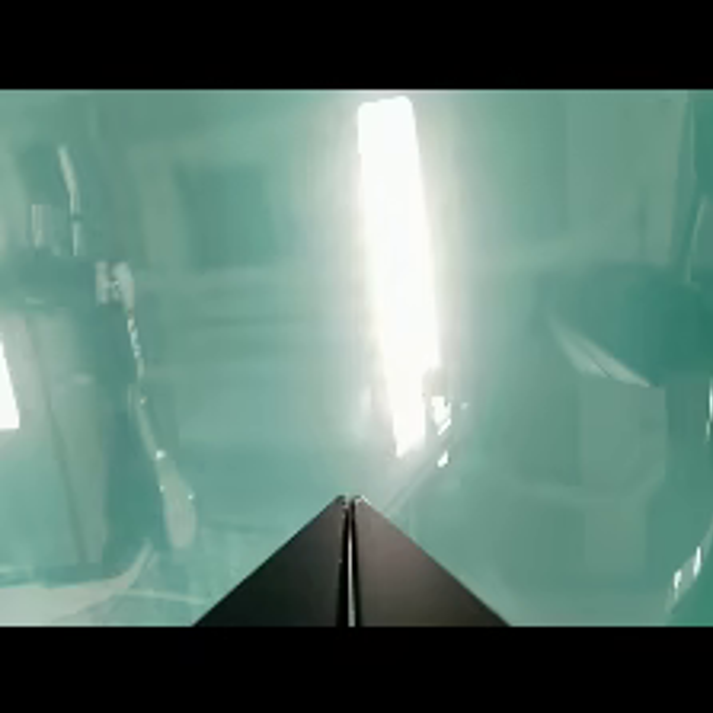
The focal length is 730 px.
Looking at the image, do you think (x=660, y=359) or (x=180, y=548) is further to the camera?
(x=180, y=548)

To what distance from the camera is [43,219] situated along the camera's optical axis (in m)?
0.313

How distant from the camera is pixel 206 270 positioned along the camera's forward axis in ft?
0.965

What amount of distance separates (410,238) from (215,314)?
8.8 centimetres

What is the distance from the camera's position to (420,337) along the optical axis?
0.890ft

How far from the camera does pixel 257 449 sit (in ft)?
1.016

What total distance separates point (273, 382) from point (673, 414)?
14.7 centimetres

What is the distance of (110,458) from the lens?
339 millimetres

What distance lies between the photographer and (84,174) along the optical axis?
0.301m

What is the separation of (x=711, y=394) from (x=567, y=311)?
0.052 meters

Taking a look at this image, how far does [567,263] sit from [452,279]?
0.126 ft

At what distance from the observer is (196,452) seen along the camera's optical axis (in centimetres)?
32.2

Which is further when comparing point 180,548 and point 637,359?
point 180,548

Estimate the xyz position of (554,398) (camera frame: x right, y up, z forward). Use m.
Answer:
(0.069, -0.015, 0.260)

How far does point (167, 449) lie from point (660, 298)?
209mm

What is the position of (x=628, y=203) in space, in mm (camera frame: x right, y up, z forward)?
(84, 47, 236)

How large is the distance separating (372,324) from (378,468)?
0.193 ft

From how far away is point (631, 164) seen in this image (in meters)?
0.233

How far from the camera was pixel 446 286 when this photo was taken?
10.35 inches

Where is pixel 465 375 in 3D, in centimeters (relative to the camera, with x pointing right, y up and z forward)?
(3.9, -0.7, 26.9)
